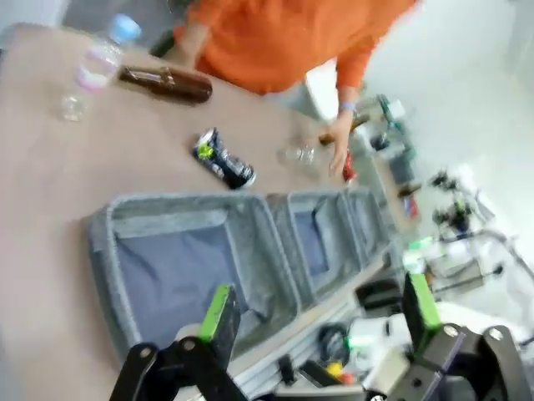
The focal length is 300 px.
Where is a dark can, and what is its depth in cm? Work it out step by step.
Pixel: (223, 158)
Edges: (199, 137), (246, 186)
Apparent span = √((246 - 199)² + (186 - 137)²) = 68 px
Physical span ≈ 12.4 cm
Distance = focal length · physical span / apparent span = 300 · 12.4 / 68 = 54.7 cm
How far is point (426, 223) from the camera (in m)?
3.03
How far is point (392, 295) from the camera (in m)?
2.12
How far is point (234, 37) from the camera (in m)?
0.64
